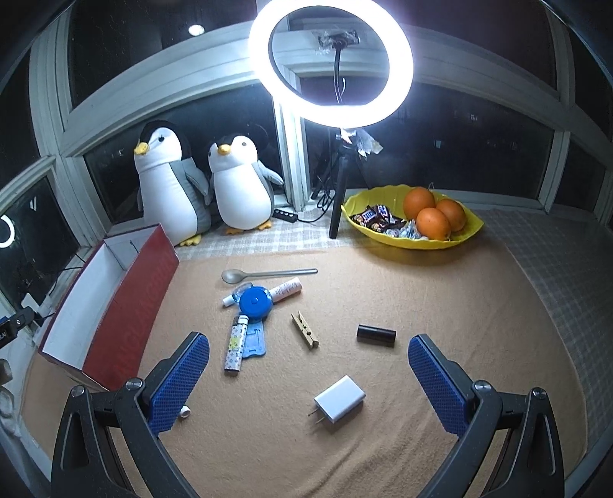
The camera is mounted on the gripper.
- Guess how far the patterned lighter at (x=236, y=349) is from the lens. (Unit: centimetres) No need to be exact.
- 29cm
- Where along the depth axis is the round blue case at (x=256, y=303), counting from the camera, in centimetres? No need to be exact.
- 33cm
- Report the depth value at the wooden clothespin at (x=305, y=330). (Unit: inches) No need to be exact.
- 12in
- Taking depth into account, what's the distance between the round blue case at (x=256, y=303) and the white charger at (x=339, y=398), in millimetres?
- 177mm
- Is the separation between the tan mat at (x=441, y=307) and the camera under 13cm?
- no
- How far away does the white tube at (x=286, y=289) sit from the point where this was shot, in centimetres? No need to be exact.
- 36cm
